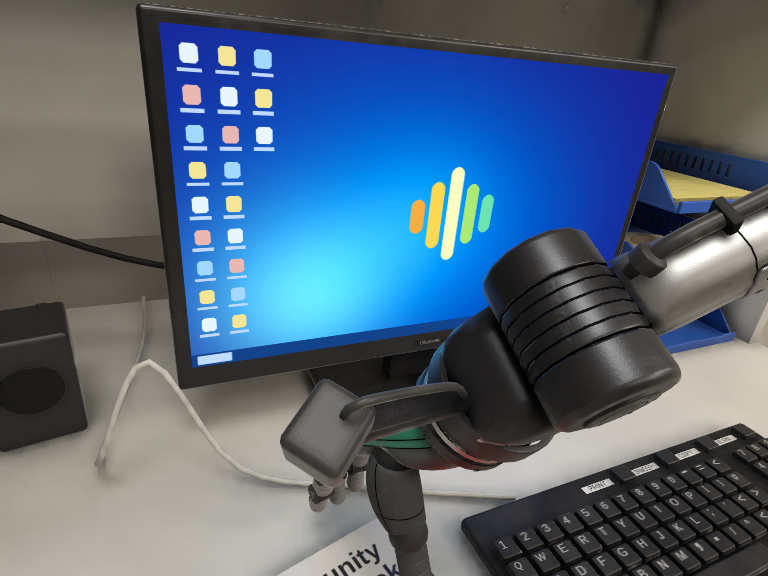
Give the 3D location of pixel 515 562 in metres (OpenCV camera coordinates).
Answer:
(0.096, 0.201, 0.360)

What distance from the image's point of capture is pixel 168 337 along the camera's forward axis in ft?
2.074

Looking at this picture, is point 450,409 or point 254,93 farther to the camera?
point 254,93

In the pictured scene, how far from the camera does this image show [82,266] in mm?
1010

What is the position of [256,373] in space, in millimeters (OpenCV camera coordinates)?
(-118, 79, 457)

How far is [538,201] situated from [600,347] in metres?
0.362

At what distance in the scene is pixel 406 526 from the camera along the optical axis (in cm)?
26.6

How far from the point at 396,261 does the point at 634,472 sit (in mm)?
299

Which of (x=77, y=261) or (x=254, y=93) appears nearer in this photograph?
(x=254, y=93)

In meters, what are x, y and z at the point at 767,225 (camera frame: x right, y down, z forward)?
(0.132, -0.022, 0.170)

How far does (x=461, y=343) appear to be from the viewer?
22.2 cm

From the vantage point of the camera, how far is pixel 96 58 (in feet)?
1.839

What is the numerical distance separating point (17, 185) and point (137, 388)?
287 mm

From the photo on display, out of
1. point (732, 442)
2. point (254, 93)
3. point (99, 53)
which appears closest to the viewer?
point (254, 93)

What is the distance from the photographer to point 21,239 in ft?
1.989

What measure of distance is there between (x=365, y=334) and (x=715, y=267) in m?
0.347

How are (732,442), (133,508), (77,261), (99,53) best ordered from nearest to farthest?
(133,508), (732,442), (99,53), (77,261)

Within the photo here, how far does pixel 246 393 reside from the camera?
543mm

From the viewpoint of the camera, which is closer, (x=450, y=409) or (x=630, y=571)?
(x=450, y=409)

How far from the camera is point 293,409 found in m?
0.525

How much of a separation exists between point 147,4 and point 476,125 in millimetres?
267

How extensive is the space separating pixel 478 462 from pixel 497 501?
0.237 m

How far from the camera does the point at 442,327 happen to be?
1.717ft
